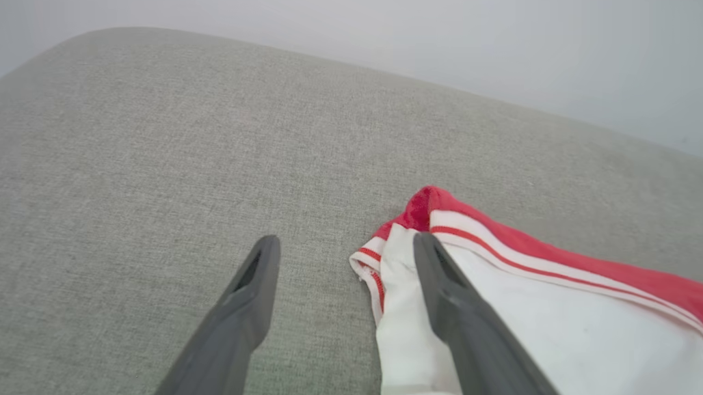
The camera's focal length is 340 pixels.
Along the camera's viewing axis, the surface at (215, 195) is 0.197 metres out.
The real-world distance between the grey counter at (116, 161) and the surface at (125, 140) is approximately 0.021 metres.
Relative to the surface at (360, 311), the surface at (228, 191) is further back by 0.037 metres.
The image puts the grey counter at (116, 161) at a depth of 0.204 metres.
The extra depth of the surface at (435, 70) over the surface at (87, 167) is 0.316 metres.
The distance between the lens and the surface at (343, 202) is 0.208 metres.
The distance between the lens and the surface at (125, 140) is 0.218 metres.
